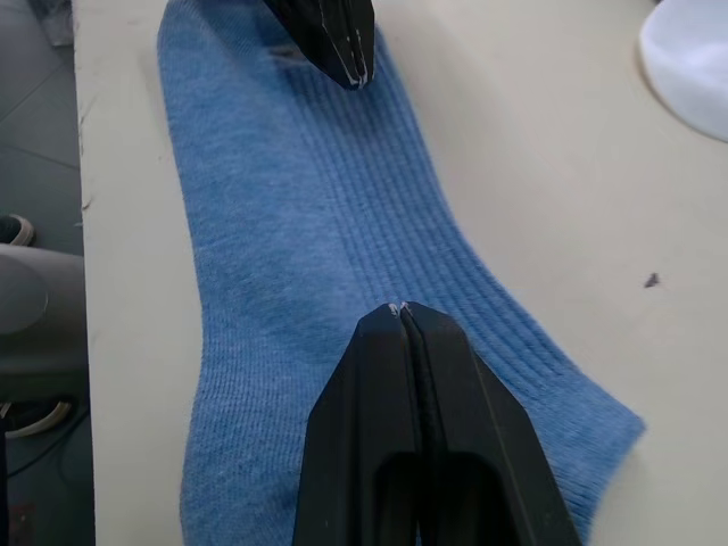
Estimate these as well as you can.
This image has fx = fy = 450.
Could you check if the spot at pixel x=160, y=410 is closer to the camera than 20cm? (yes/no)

Yes.

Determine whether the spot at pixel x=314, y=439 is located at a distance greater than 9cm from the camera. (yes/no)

No.

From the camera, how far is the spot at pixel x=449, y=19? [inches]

Roughly 7.4in from the viewpoint.

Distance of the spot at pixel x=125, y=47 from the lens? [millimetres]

The depth is 171mm.

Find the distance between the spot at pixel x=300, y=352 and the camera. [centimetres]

Its depth is about 10.8cm.

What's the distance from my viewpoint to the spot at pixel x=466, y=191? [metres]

Its depth is about 0.141m.

